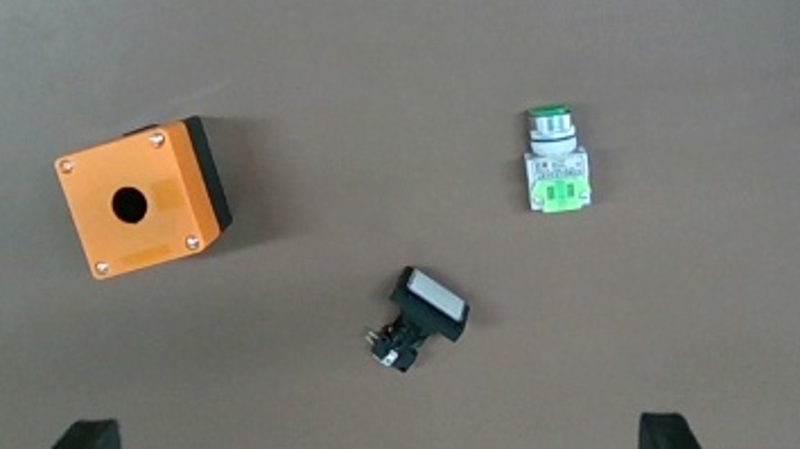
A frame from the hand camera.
Is the gap between the fingertips and the orange box at (145,192) smaller than 800 mm? Reply YES or NO.
YES.
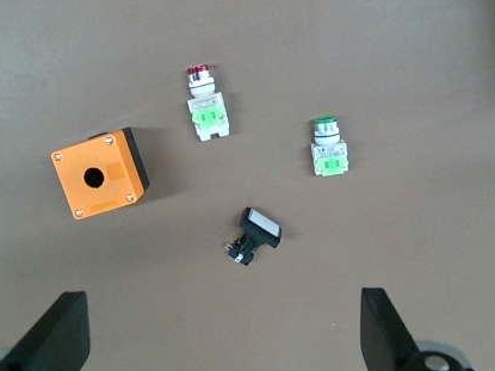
Is the gap between the fingertips and the orange box at (100,171) smaller than 200 mm? Reply YES or NO.
NO.
